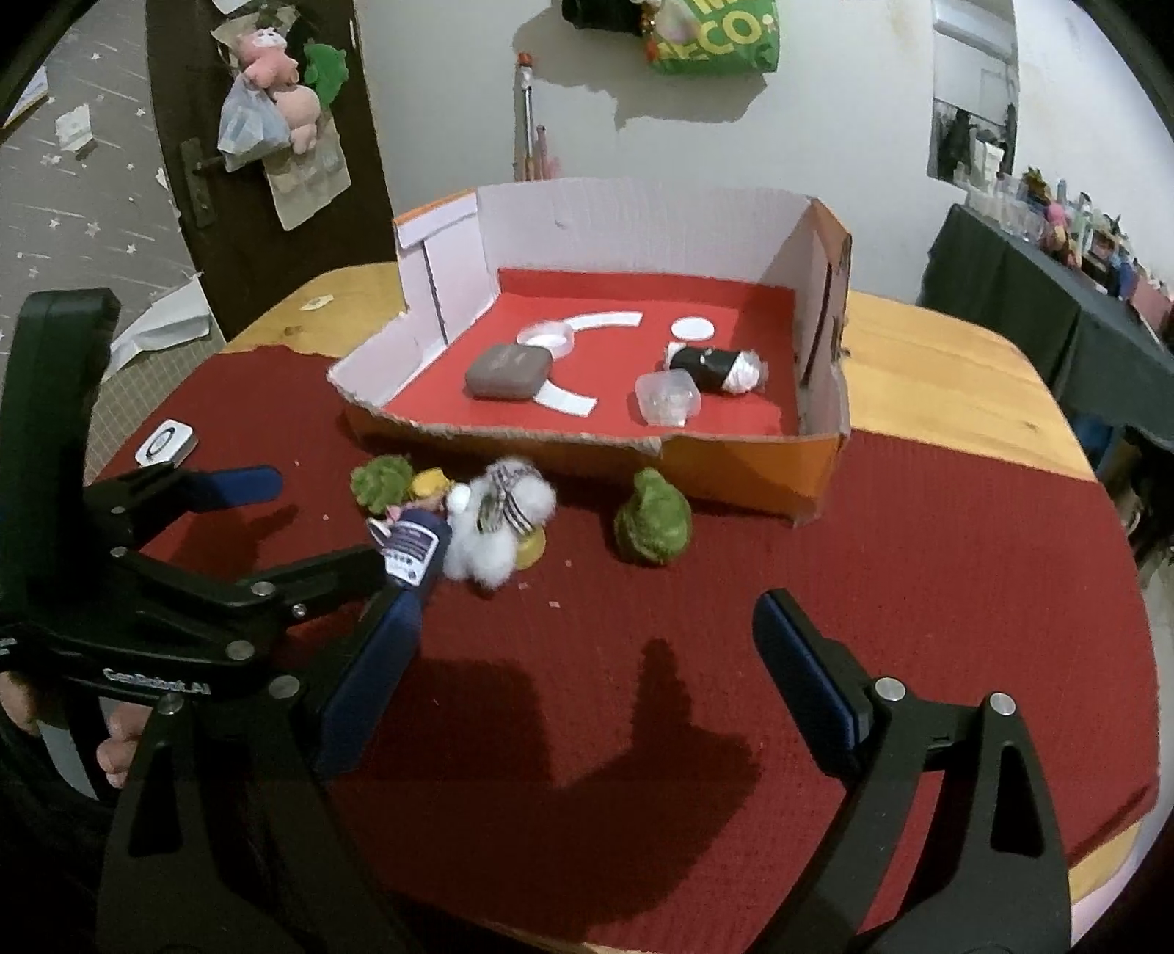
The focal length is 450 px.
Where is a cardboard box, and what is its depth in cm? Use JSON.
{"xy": [742, 459], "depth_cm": 16.7}
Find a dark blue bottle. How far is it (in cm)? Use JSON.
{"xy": [413, 547], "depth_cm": 17.7}
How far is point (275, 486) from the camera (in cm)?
19.3
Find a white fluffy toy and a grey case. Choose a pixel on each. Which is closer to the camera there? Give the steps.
White fluffy toy: pixel (500, 525), depth ≈ 17.1 cm
Grey case: pixel (508, 371), depth ≈ 26.7 cm
Compare the depths: 17.1 < 26.7
Closer to the camera: white fluffy toy
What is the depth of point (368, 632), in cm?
8.6
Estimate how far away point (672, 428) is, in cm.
24.3
